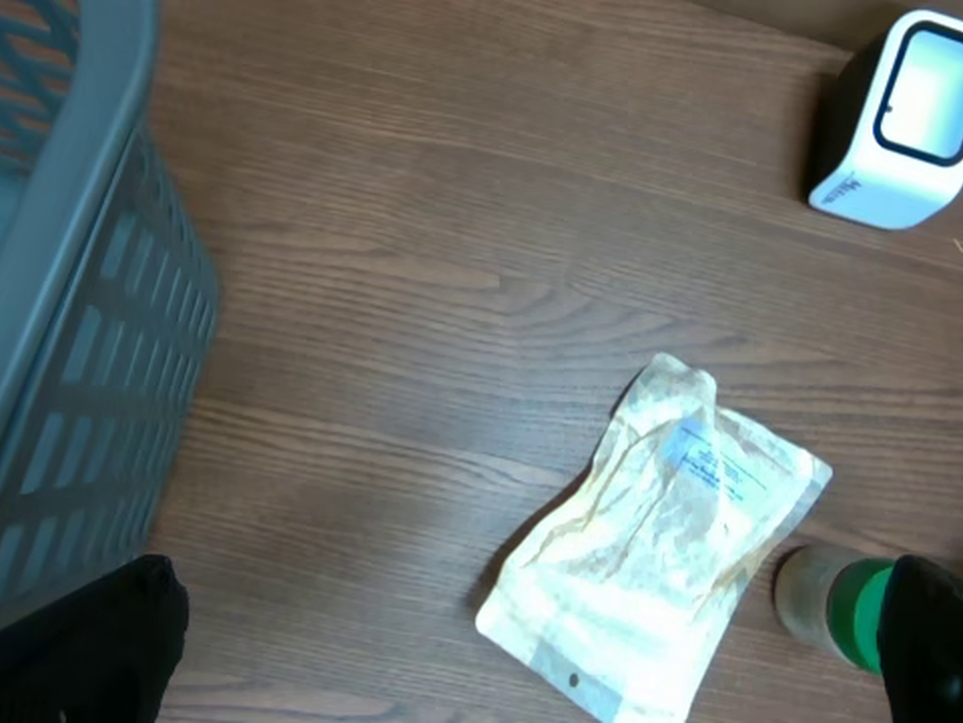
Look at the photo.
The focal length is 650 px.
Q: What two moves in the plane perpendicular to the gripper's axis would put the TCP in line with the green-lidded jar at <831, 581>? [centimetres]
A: 19.9 centimetres to the right, 21.7 centimetres down
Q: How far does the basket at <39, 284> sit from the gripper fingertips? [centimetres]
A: 13.8 centimetres
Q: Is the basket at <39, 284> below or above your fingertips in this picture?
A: above
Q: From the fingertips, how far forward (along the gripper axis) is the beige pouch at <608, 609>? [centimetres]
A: 22.9 centimetres
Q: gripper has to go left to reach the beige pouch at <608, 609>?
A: no
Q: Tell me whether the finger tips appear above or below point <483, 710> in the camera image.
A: above
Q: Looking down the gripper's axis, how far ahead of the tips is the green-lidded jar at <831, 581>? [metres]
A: 0.222 metres
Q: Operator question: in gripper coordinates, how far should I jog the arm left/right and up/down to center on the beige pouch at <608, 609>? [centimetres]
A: 6.7 centimetres to the right, 24.6 centimetres down
